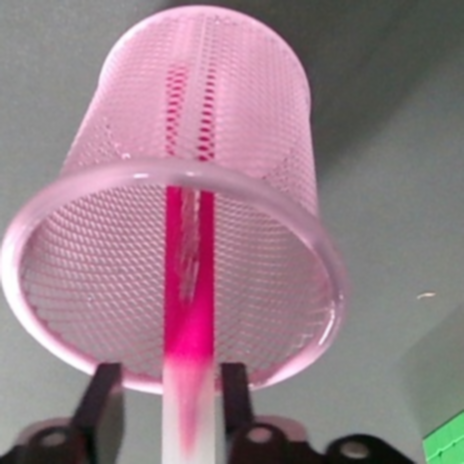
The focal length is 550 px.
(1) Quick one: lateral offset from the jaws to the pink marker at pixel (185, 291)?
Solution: 0.5 centimeters right
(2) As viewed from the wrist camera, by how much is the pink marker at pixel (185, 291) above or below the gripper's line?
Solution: 4.2 centimeters up
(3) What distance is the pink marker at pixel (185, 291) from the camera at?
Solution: approx. 14.8 centimeters
